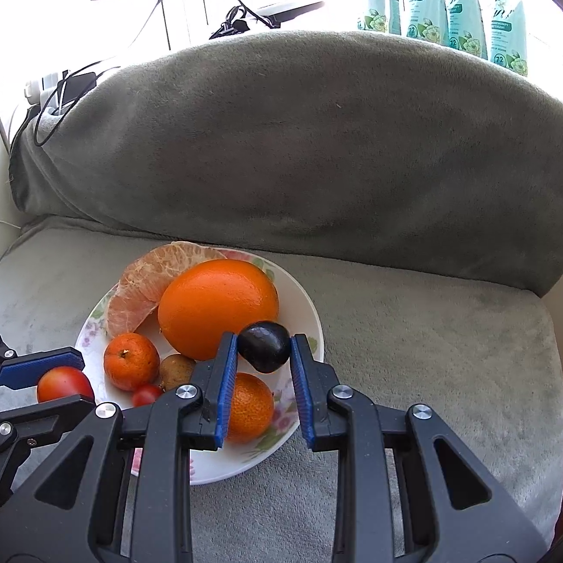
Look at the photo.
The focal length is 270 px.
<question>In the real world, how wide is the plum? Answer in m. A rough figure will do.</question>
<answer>0.02</answer>
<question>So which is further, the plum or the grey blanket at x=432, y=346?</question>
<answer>grey blanket</answer>
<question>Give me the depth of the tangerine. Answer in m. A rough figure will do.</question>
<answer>0.11</answer>
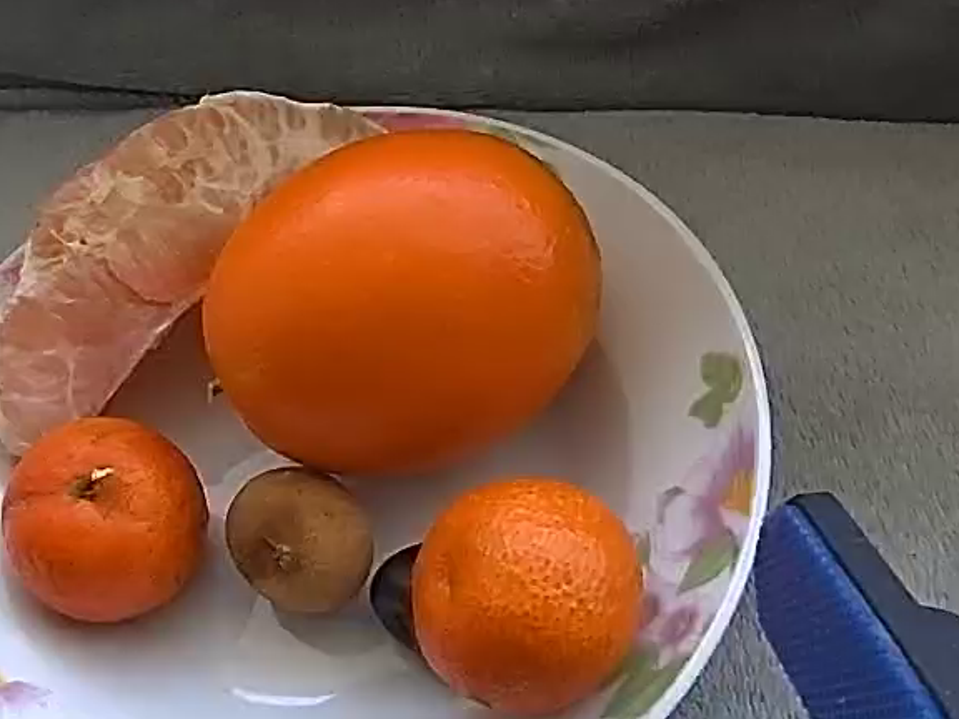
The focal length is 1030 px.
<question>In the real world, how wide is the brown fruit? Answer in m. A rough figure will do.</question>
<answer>0.03</answer>
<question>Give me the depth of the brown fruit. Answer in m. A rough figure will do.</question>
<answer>0.18</answer>
